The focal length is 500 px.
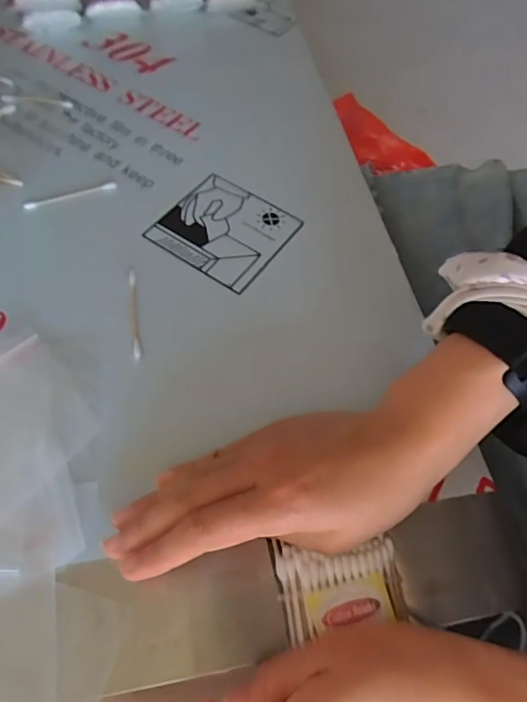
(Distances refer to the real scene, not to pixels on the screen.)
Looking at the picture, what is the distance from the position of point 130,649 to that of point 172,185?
0.327 metres

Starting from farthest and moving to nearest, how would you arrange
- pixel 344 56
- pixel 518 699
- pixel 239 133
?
pixel 344 56 → pixel 239 133 → pixel 518 699

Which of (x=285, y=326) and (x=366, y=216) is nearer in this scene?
(x=285, y=326)

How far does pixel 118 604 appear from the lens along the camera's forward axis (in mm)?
247

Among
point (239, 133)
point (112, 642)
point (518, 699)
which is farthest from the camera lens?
point (239, 133)

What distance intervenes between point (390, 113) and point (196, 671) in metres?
1.627

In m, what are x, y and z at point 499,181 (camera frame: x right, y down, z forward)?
(0.185, -0.132, 0.392)

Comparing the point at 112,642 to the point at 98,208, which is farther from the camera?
the point at 98,208

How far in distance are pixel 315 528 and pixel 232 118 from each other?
1.293 ft

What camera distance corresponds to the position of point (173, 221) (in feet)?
1.270

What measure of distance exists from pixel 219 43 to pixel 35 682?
1.932ft

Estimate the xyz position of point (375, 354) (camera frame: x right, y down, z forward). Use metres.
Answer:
(0.074, 0.002, 0.330)

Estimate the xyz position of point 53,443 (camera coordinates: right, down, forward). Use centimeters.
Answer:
(-11.7, 5.2, 28.0)

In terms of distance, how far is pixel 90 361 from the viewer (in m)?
0.317

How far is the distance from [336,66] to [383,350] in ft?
4.366

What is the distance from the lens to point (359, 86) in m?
1.475

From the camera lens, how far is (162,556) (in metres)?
0.231

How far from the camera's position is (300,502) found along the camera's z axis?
0.737 ft

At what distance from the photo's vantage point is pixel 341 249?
1.274 ft

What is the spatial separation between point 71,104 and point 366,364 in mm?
362

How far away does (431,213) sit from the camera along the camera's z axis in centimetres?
41.5

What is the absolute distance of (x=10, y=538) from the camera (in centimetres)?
25.4

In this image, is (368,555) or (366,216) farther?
(366,216)
